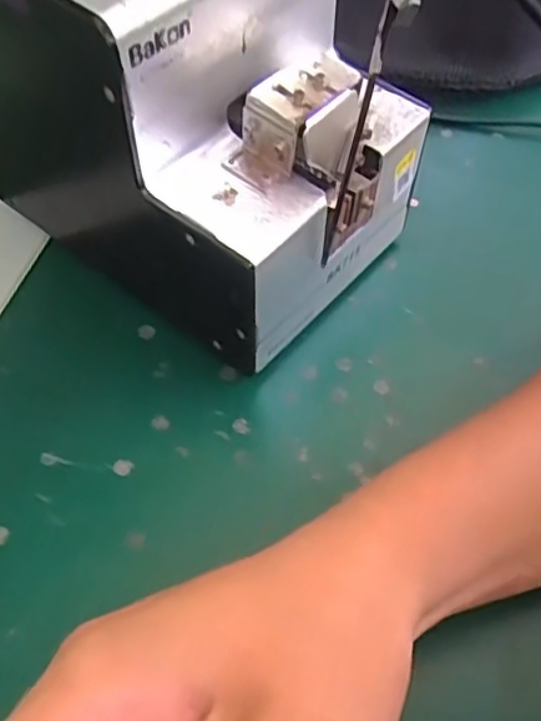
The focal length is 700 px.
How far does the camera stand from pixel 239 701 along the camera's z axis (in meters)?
0.166

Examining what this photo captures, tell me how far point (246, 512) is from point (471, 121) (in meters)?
0.281

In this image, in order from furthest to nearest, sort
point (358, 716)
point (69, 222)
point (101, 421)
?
point (69, 222)
point (101, 421)
point (358, 716)

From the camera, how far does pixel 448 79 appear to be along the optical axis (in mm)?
424

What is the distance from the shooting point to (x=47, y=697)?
0.556ft

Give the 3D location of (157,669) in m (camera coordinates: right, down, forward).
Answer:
(-0.027, 0.075, 0.166)

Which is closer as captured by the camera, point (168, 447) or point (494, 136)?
point (168, 447)

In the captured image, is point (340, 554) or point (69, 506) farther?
point (69, 506)

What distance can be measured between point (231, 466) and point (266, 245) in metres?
0.096

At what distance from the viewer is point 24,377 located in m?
0.332

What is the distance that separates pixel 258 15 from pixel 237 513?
7.63 inches

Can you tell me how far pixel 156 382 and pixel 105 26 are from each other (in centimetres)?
14.9

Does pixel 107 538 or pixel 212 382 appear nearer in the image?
pixel 107 538

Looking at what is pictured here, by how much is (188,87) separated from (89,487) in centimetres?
16.3

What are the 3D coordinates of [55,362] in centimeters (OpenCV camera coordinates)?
(-10.0, 0.2, 33.6)

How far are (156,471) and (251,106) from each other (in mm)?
151

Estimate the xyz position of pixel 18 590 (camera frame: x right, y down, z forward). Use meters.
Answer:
(-0.097, 0.089, 0.271)

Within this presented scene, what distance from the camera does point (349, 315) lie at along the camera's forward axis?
1.129 feet

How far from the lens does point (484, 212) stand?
39.1 centimetres

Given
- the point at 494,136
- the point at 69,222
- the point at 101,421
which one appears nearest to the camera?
the point at 101,421

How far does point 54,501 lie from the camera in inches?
11.47

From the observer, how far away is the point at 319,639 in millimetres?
175

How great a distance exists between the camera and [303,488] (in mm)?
294
